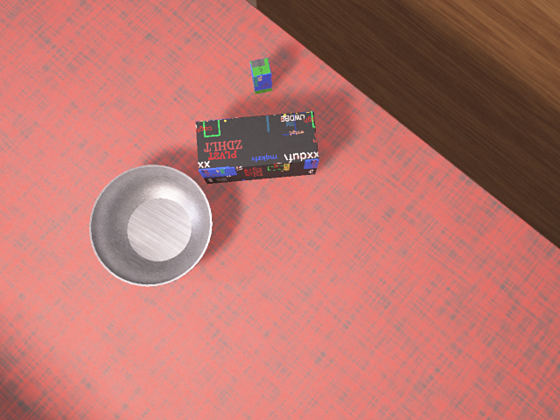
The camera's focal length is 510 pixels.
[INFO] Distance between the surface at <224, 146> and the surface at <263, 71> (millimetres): 111
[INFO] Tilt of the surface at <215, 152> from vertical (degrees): 90
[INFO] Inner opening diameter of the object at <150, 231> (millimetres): 140
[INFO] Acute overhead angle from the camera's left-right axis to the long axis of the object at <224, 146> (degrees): 5
